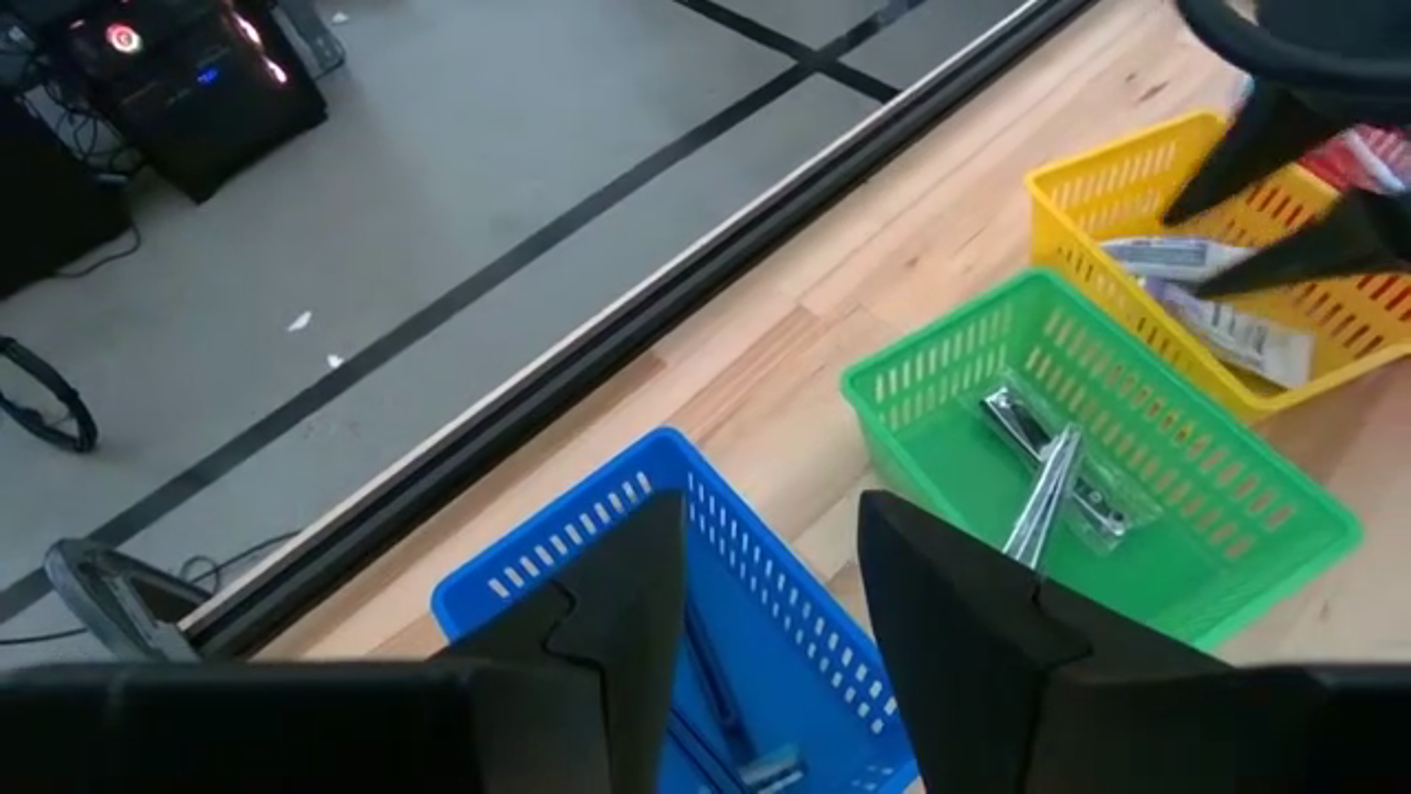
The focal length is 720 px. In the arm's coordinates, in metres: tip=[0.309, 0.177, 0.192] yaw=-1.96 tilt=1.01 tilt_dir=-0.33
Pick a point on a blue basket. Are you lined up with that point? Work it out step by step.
Blue basket: at (801, 660)
Spot straight below the gripper: (792, 766)
Error right in the picture ≈ 0.006 m
Error up in the picture ≈ 0.041 m
Picture right, in the arm's axes = (cos(yaw), sin(yaw)) = (cos(-1.96), sin(-1.96)) = (-0.379, -0.925)
Picture up, in the arm's axes = (-sin(yaw), cos(yaw)) = (0.925, -0.379)
Move = error right · picture right + error up · picture up = 0.006 · (-0.379, -0.925) + 0.041 · (0.925, -0.379) = (0.036, -0.021) m
New position = tip + move = (0.309, 0.177) + (0.036, -0.021) = (0.345, 0.156) m
Length of the move = √(0.036² + (-0.021)²) = 0.042 m
Lined up (within 0.02 m)? 0.042 ≥ 0.02, so no
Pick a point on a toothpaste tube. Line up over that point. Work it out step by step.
Toothpaste tube: at (1266, 349)
Spot straight below the gripper: (792, 766)
Error right in the picture ≈ 0.232 m
Error up in the picture ≈ 0.170 m
Picture right, in the arm's axes = (cos(yaw), sin(yaw)) = (cos(-1.96), sin(-1.96)) = (-0.379, -0.925)
Picture up, in the arm's axes = (-sin(yaw), cos(yaw)) = (0.925, -0.379)
Move = error right · picture right + error up · picture up = 0.232 · (-0.379, -0.925) + 0.170 · (0.925, -0.379) = (0.069, -0.279) m
New position = tip + move = (0.309, 0.177) + (0.069, -0.279) = (0.378, -0.102) m
Length of the move = √(0.069² + (-0.279)²) = 0.287 m
Already lined up (within 0.02 m)? 0.287 ≥ 0.02, so no
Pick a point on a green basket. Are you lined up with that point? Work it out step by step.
Green basket: at (1246, 532)
Spot straight below the gripper: (792, 766)
Error right in the picture ≈ 0.178 m
Error up in the picture ≈ 0.074 m
Picture right, in the arm's axes = (cos(yaw), sin(yaw)) = (cos(-1.96), sin(-1.96)) = (-0.379, -0.925)
Picture up, in the arm's axes = (-sin(yaw), cos(yaw)) = (0.925, -0.379)
Move = error right · picture right + error up · picture up = 0.178 · (-0.379, -0.925) + 0.074 · (0.925, -0.379) = (0.001, -0.193) m
New position = tip + move = (0.309, 0.177) + (0.001, -0.193) = (0.310, -0.016) m
Length of the move = √(0.001² + (-0.193)²) = 0.193 m
Lined up (within 0.02 m)? 0.193 ≥ 0.02, so no
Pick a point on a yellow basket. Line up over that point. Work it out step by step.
Yellow basket: at (1105, 190)
Spot straight below the gripper: (792, 766)
Error right in the picture ≈ 0.181 m
Error up in the picture ≈ 0.261 m
Picture right, in the arm's axes = (cos(yaw), sin(yaw)) = (cos(-1.96), sin(-1.96)) = (-0.379, -0.925)
Picture up, in the arm's axes = (-sin(yaw), cos(yaw)) = (0.925, -0.379)
Move = error right · picture right + error up · picture up = 0.181 · (-0.379, -0.925) + 0.261 · (0.925, -0.379) = (0.173, -0.266) m
New position = tip + move = (0.309, 0.177) + (0.173, -0.266) = (0.482, -0.089) m
Length of the move = √(0.173² + (-0.266)²) = 0.317 m
Already lined up (within 0.02 m)? 0.317 ≥ 0.02, so no
